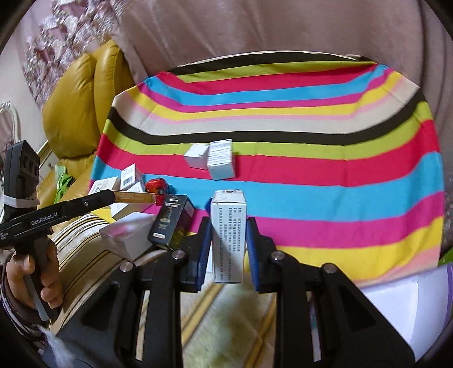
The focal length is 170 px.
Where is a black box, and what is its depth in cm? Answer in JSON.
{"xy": [171, 222], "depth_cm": 22.8}
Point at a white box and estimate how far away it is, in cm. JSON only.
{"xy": [127, 236], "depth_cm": 18.6}
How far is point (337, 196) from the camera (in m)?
0.234
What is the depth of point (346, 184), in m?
0.243
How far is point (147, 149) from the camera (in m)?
0.463
